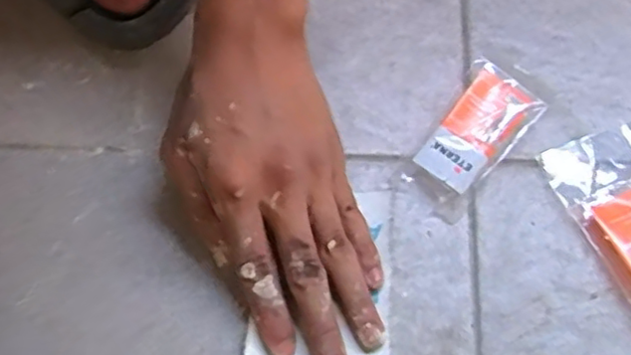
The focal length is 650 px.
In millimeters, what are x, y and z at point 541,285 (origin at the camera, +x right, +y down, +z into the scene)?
(121, 58, 338)

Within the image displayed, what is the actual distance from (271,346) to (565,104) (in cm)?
22.0

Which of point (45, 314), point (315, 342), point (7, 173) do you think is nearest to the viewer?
point (315, 342)

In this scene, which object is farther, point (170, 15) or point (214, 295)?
point (170, 15)

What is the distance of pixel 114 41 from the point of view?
393 mm

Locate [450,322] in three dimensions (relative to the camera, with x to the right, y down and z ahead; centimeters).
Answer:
(7.0, 7.6, 33.3)

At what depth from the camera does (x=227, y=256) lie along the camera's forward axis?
338 millimetres

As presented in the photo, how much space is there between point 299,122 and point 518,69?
150mm

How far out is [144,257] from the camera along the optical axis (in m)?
0.354

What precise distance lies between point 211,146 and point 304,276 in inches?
3.03

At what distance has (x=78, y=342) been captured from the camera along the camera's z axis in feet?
1.117

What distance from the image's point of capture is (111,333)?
0.341 m

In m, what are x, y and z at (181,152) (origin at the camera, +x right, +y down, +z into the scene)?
(-0.066, -0.012, 0.327)

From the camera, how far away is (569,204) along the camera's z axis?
34.9 centimetres

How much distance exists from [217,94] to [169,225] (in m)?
0.082

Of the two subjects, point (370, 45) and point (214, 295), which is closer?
point (214, 295)

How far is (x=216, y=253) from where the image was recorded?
342 millimetres

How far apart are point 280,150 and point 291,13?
2.94 inches

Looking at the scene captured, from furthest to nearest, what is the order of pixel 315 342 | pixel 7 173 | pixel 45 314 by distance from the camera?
pixel 7 173, pixel 45 314, pixel 315 342

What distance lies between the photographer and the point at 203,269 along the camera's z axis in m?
0.348

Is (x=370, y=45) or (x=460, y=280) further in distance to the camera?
(x=370, y=45)

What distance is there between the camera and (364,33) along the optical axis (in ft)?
1.363

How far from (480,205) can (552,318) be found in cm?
7.2
